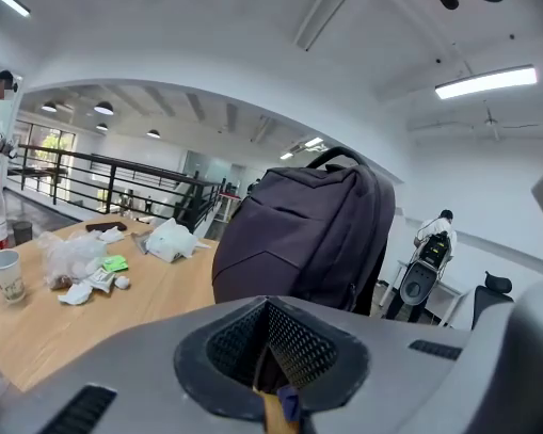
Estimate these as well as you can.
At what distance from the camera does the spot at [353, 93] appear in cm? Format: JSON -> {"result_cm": 211}
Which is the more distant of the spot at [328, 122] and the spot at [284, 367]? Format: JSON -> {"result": "spot at [328, 122]"}
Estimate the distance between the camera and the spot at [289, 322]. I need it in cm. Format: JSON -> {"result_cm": 8}
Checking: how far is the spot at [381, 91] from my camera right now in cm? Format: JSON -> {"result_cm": 211}
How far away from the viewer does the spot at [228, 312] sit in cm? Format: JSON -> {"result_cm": 8}
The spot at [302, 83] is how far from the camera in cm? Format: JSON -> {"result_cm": 194}
